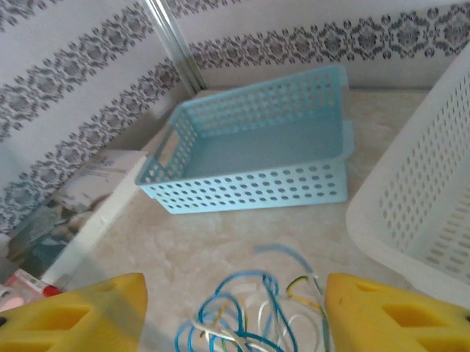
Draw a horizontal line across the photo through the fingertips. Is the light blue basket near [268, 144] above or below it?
above
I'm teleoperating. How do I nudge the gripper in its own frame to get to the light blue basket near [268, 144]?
right by 57 mm; down by 88 mm; forward by 395 mm
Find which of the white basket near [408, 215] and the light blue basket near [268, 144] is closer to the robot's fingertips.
white basket
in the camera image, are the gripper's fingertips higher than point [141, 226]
no
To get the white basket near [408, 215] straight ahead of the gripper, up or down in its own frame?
down
